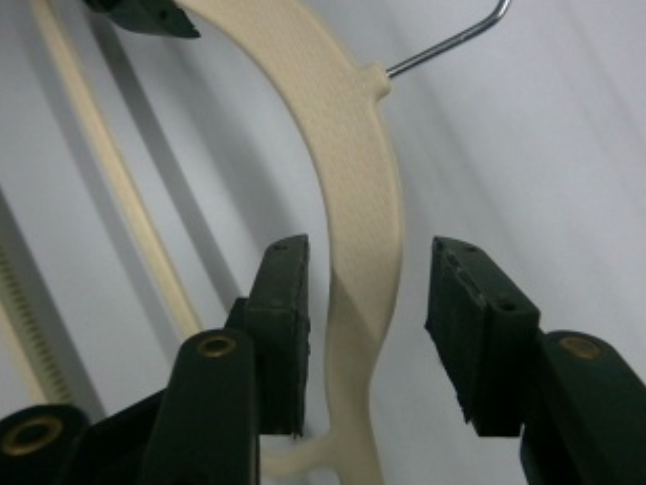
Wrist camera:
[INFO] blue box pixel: No blue box in view
[INFO] metal hook pixel: (x=451, y=40)
[INFO] viewer distance to point (x=103, y=389) (centimeters): 14.6
